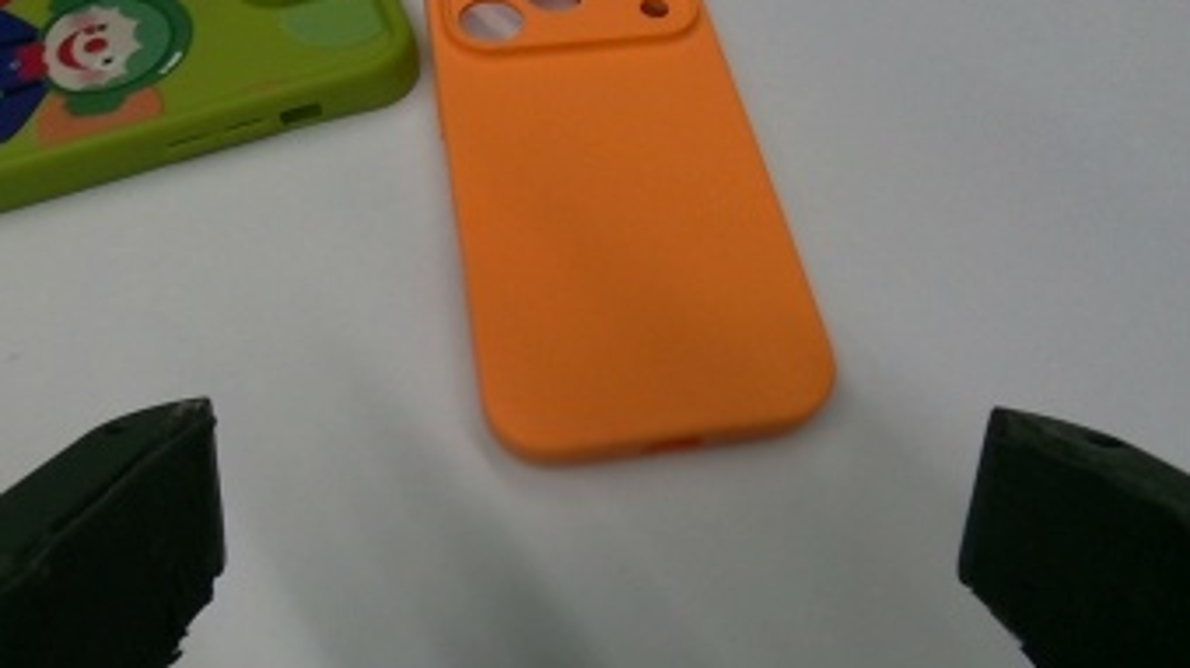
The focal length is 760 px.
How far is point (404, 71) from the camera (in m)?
0.20
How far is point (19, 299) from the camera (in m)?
0.18
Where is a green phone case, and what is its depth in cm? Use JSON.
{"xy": [71, 68], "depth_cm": 19.1}
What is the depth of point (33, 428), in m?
0.16
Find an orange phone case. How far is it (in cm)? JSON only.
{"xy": [621, 211], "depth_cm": 17.5}
